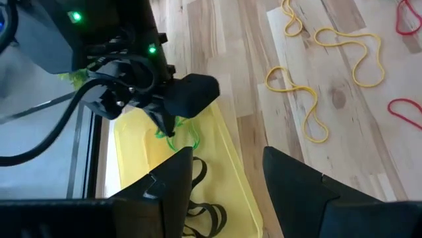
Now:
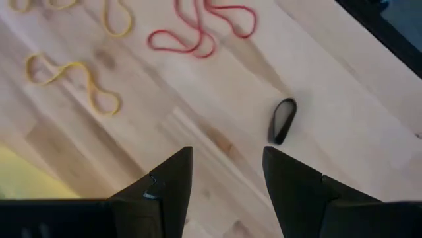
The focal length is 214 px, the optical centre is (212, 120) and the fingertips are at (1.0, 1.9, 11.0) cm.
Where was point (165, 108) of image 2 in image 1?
[370, 167]
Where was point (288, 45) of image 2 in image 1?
out of view
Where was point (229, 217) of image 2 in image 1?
out of view
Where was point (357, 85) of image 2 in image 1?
out of view
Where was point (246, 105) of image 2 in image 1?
out of view
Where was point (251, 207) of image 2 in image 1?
out of view
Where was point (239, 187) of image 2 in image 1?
out of view
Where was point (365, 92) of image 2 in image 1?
out of view
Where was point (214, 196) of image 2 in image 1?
out of view
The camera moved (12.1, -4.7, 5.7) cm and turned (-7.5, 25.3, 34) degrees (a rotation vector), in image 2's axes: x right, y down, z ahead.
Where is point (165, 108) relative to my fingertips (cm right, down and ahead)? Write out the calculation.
Same point in image 1: (370, 167)
Lens distortion: small
Corrected for the turn = (370, 167) rotated by (7.5, -25.3, -34) degrees = (251, 79)
Parallax in x = 251 - 165 = 86 px
Pixels from centre = 251 - 212 = 39 px
Depth = (focal length * move right - pixels from centre * move ahead) / parallax = (214 * 12.1 - 39 * 5.7) / 86 = (2589.4 - 222.3) / 86 = 2367.1 / 86 = 27.5 cm
Right of the camera ≈ -6.0 cm
Down from the camera ≈ -1.7 cm
From the fingertips = (right, down, depth) - fingertips = (-6.0, -1.7, 27.5) - (1.0, 1.9, 11.0) = (-7.0, -3.6, 16.5) cm
Is that point where the fingertips would close? no
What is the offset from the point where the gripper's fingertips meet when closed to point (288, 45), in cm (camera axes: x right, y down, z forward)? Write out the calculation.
Same point in image 1: out of view, so can't triangulate
Estimated depth ≈ 26.2 cm
Right of the camera = (x - centre x) * depth / focal length = (288 - 212) * 26.2 / 214 = 9.3 cm
Down from the camera = (y - centre y) * depth / focal length = (45 - 120) * 26.2 / 214 = -9.2 cm
From the fingertips = (right, down, depth) - fingertips = (9.3, -9.2, 26.2) - (1.0, 1.9, 11.0) = (8.3, -11.1, 15.2) cm
Is that point where the fingertips would close? no
